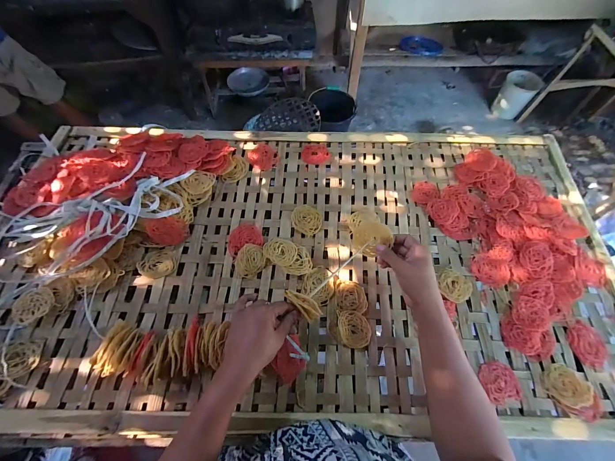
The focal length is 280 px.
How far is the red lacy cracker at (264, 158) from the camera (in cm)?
64.4
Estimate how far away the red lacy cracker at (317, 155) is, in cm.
65.0
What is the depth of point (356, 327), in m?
0.474
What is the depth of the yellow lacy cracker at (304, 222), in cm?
57.1
